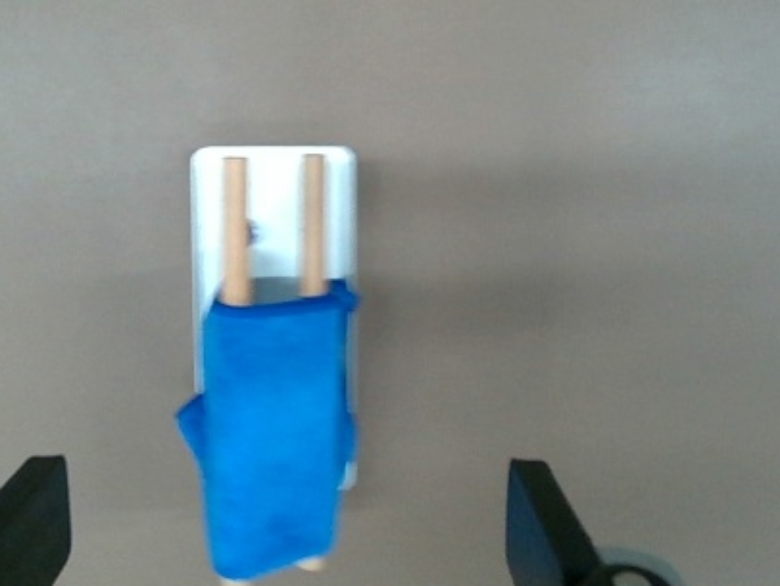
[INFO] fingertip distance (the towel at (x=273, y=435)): 23.7 cm.
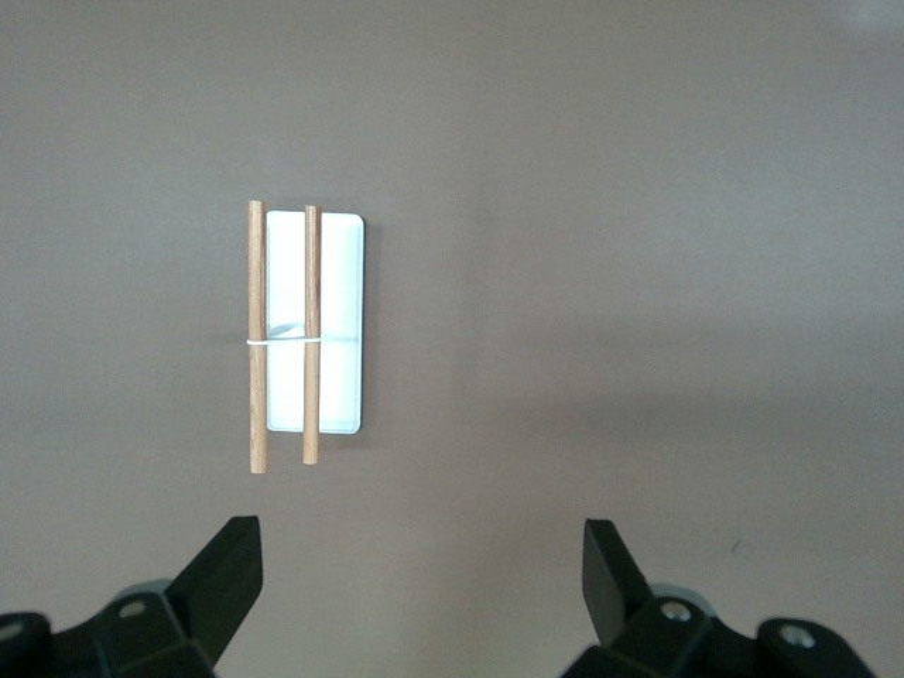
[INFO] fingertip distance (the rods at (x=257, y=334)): 36.0 cm.
